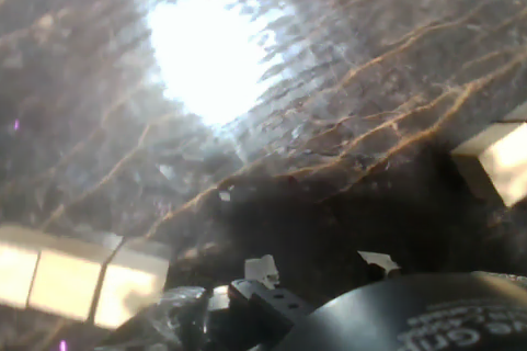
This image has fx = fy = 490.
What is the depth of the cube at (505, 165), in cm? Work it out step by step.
Actual size ≈ 3.9 cm
Edge pixels: (483, 131), (525, 197)
Apparent size = √((525 − 483)² + (197 − 131)²) = 78 px
Distance = focal length × actual size ÷ apparent size = 490 × 3.9 ÷ 78 = 24.5 cm
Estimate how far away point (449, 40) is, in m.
0.266
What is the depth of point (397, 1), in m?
0.265
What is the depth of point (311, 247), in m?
0.273
